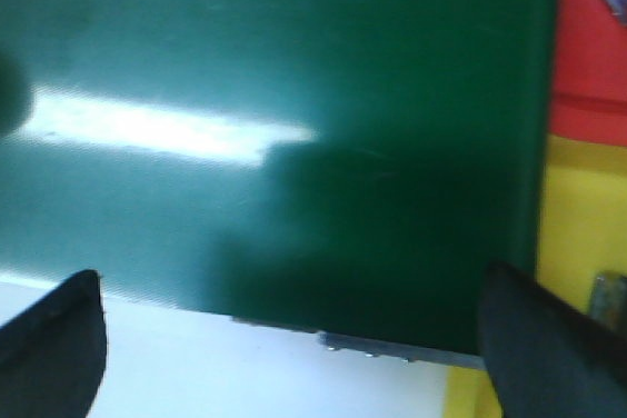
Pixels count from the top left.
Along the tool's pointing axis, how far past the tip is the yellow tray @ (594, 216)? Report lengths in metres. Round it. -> 0.14 m
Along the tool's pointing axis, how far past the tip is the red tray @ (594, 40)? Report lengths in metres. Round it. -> 0.17 m
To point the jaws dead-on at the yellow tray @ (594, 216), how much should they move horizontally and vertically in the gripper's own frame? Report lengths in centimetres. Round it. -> right 14 cm, down 5 cm
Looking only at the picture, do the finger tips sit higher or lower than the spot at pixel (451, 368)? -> higher
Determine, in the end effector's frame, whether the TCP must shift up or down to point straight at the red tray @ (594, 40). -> up
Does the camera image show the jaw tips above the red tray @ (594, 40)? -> no
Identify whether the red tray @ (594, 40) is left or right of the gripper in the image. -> right
